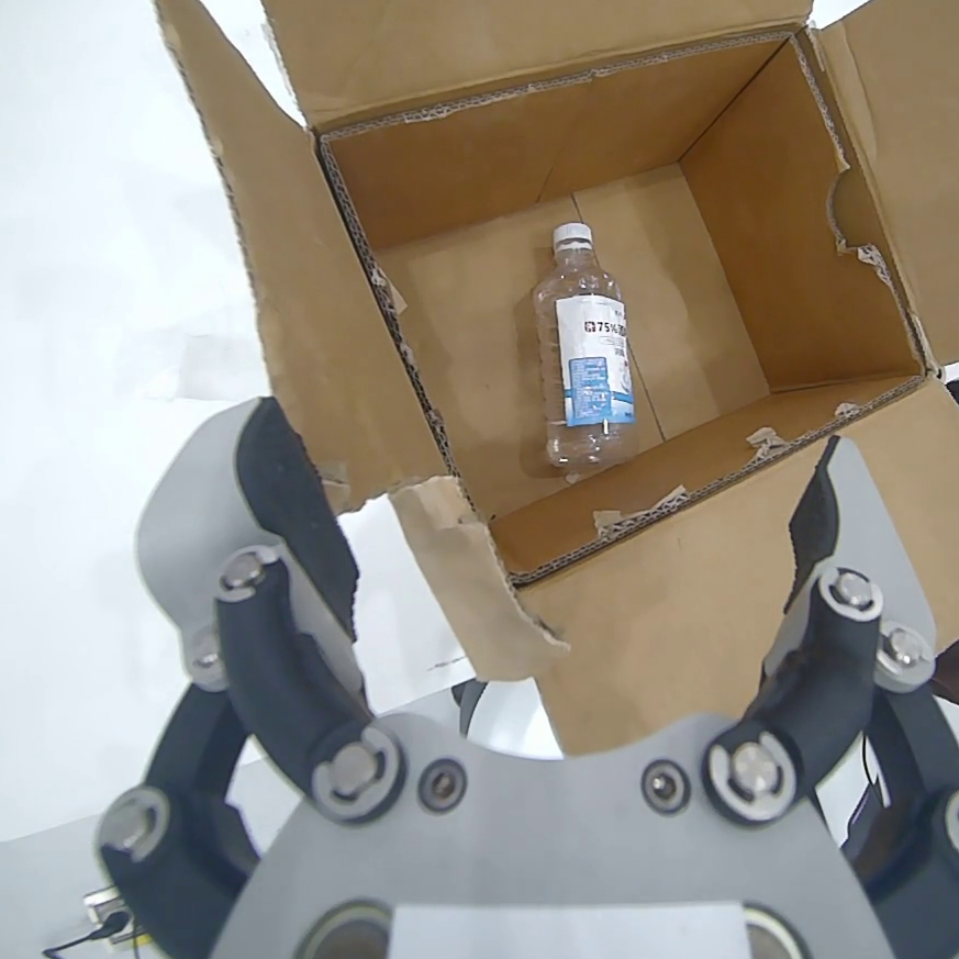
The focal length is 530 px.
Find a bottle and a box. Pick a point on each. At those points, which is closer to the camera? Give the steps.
Bottle: pixel (581, 320), depth: about 36.7 cm
Box: pixel (522, 34), depth: about 24.8 cm
Comparison: 24.8 < 36.7
Answer: box
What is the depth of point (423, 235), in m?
0.397
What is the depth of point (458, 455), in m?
0.397
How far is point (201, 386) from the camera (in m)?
0.357
